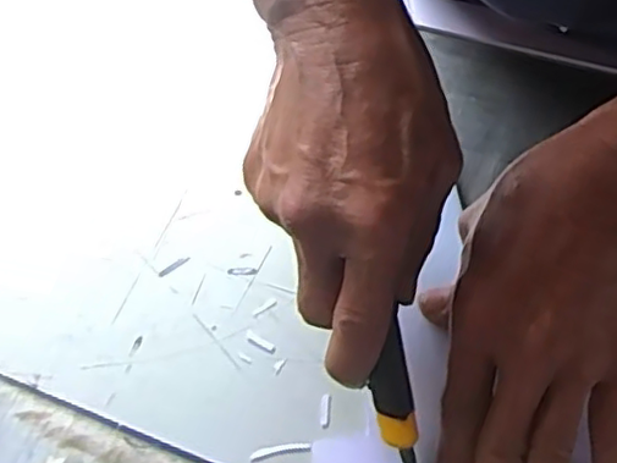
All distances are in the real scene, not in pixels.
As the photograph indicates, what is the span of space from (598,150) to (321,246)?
0.115 meters

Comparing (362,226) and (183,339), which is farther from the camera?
(183,339)

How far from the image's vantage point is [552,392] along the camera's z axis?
0.990 ft

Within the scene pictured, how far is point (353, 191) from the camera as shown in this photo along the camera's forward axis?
26.9 centimetres

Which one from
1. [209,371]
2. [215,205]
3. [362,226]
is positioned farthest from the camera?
[215,205]

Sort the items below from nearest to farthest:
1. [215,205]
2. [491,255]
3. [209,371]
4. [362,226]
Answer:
[362,226], [491,255], [209,371], [215,205]

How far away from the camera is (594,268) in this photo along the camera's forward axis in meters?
0.287

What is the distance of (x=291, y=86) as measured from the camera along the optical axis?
28.6 cm

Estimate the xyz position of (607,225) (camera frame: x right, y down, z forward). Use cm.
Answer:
(11.8, -0.2, 28.6)

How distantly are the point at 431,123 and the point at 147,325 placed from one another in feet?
0.605

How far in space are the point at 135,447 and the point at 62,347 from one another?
6.1cm

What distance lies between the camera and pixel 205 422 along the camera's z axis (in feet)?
1.179

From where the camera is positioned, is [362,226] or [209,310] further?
[209,310]

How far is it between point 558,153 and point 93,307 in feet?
0.780

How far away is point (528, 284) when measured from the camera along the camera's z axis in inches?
11.43

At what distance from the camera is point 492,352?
0.299m

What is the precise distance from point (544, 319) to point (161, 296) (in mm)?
193

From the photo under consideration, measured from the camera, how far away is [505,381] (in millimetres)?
306

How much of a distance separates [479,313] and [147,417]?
0.530 ft

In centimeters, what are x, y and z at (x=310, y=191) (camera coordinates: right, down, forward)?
(0.1, -1.5, 27.4)

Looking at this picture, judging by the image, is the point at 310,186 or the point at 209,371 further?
the point at 209,371

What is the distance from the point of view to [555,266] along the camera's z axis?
0.940 feet

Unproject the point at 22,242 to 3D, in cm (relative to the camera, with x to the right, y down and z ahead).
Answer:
(-14.5, 0.4, 41.1)
